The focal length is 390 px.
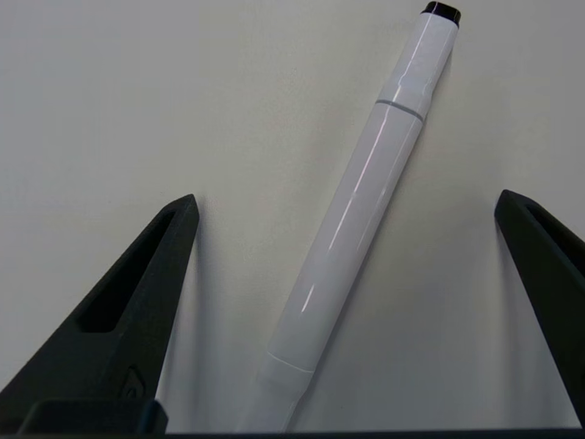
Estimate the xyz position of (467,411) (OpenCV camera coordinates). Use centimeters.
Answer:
(5.5, 6.0, 11.8)

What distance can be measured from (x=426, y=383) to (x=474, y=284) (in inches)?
1.38

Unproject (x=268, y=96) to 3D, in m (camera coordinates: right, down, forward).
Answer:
(-0.008, -0.042, 0.135)

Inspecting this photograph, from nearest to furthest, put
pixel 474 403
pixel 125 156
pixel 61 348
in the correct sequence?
1. pixel 61 348
2. pixel 474 403
3. pixel 125 156

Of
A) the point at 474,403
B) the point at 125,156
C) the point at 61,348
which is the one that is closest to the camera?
the point at 61,348

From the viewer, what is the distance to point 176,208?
11.2cm

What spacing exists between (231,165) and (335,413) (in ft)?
0.29

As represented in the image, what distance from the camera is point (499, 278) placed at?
0.12m

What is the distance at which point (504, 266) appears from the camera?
4.77 inches

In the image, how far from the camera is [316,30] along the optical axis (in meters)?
0.14

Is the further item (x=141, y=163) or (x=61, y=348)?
(x=141, y=163)

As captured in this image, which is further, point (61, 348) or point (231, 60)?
point (231, 60)

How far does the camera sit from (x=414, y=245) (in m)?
0.12

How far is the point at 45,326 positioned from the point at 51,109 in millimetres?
75

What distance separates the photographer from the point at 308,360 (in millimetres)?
116

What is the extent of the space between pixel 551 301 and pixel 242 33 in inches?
4.93

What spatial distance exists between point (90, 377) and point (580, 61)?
161mm

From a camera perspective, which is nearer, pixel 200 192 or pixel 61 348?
pixel 61 348

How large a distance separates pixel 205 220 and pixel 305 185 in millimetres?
35

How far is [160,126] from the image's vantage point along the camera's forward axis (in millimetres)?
139

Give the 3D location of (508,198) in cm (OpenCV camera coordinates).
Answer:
(6.2, -0.6, 10.8)

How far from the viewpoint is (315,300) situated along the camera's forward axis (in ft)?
0.38

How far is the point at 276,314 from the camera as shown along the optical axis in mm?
129
